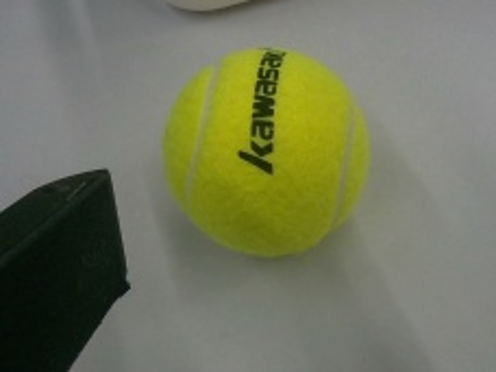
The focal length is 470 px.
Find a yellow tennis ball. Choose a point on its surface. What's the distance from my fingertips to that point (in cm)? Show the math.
Where the fingertips would meet: at (358, 220), depth: about 11.2 cm
Yellow tennis ball: at (266, 144), depth: about 12.7 cm
Ahead = object depth - fingertip depth = 12.7 - 11.2 = 1.5 cm
Right of the fingertips: about -2.4 cm
Down from the fingertips: about -2.0 cm
Total distance = sqrt(ahead^2 + right^2 + down^2) = sqrt(1.5^2 + (-2.4)^2 + (-2.0)^2) = 3.5 cm
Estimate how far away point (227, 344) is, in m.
0.157
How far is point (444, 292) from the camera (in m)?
0.167
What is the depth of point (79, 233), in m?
0.076
